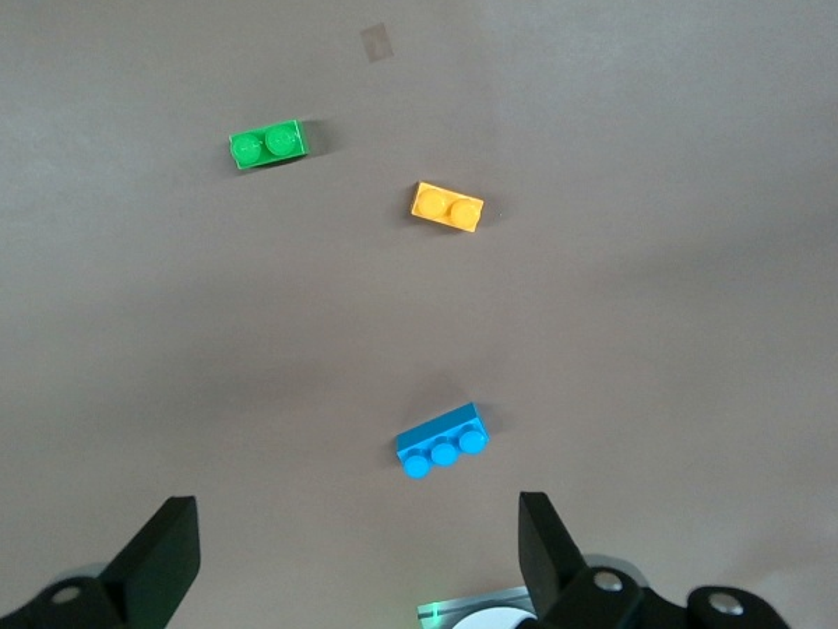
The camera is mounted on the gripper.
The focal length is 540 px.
**Question:** Looking at a see-through print of this image from the printed side, is the yellow block located at <442, 206> to the right or left of the green two-stud brick located at <274, 143>?
A: left
B: right
**Answer:** B: right

**Question:** In a list sorted by decreasing x-coordinate, would an object exactly at the image centre come before or after the green two-stud brick located at <274, 143>?
A: after
B: before
**Answer:** B: before

